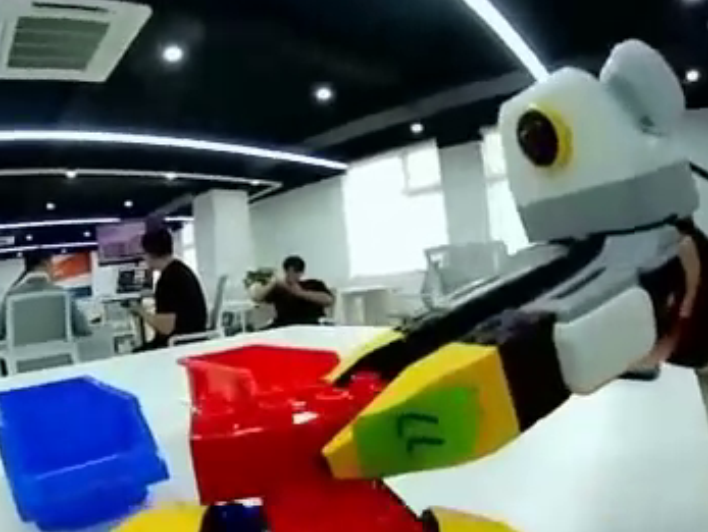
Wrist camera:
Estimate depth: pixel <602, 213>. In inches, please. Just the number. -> 5.3
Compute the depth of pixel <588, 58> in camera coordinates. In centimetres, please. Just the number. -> 324.7
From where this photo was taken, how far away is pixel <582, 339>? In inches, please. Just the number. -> 3.7
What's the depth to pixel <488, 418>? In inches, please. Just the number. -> 3.6
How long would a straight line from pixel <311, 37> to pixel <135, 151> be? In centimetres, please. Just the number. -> 266.2
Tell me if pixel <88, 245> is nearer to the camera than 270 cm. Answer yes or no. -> no
